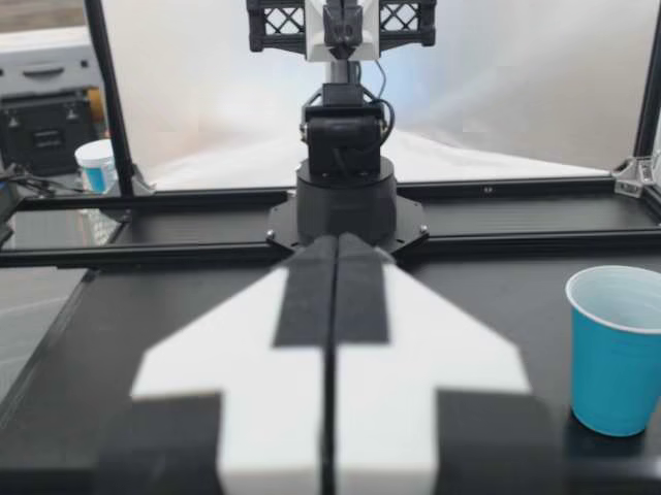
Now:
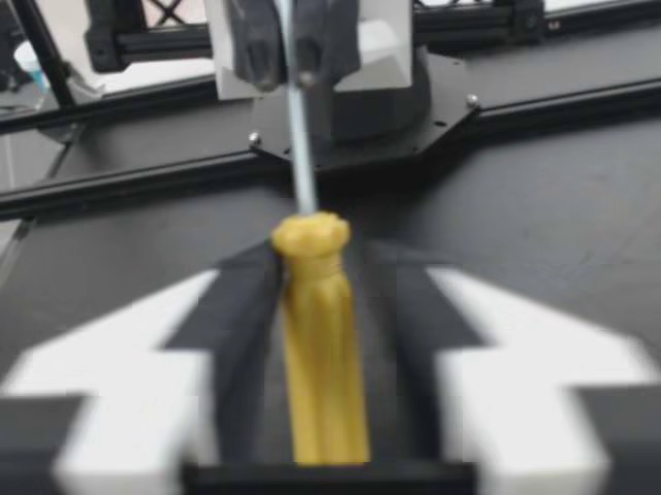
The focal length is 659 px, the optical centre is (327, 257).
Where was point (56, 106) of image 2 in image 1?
[118, 194]
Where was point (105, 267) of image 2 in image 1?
[155, 305]
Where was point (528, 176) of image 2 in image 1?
[455, 283]
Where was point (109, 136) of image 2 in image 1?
[152, 222]
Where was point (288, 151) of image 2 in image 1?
[295, 244]
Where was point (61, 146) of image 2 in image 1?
[118, 224]
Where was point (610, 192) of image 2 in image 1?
[507, 298]
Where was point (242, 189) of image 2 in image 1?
[256, 268]
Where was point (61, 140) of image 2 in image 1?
[118, 219]
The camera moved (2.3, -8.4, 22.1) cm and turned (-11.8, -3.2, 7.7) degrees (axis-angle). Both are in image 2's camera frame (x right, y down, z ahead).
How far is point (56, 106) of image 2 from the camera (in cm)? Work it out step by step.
In image 1: (118, 194)
Lens distortion: small
Without the rotation = (118, 194) rotated by (11.8, 3.2, -7.7) degrees = (135, 82)
Disparity in x = 135 − 56 = 79 px
Pixels from centre = 135 − 327 = -192 px
Depth = (focal length × move right − pixels from centre × move ahead) ÷ disparity = (659 × 2.3 − (-192) × 22.1) ÷ 79 = (1515.7 − (-4243.2)) ÷ 79 = 5758.9 ÷ 79 = 72.9 cm
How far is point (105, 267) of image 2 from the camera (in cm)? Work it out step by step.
In image 1: (155, 305)
Lens distortion: small
Without the rotation = (155, 305) rotated by (11.8, 3.2, -7.7) degrees = (192, 189)
Disparity in x = 192 − 105 = 87 px
Pixels from centre = 192 − 327 = -135 px
Depth = (focal length × move right − pixels from centre × move ahead) ÷ disparity = (659 × 2.3 − (-135) × 22.1) ÷ 87 = (1515.7 − (-2983.5)) ÷ 87 = 4499.2 ÷ 87 = 51.7 cm
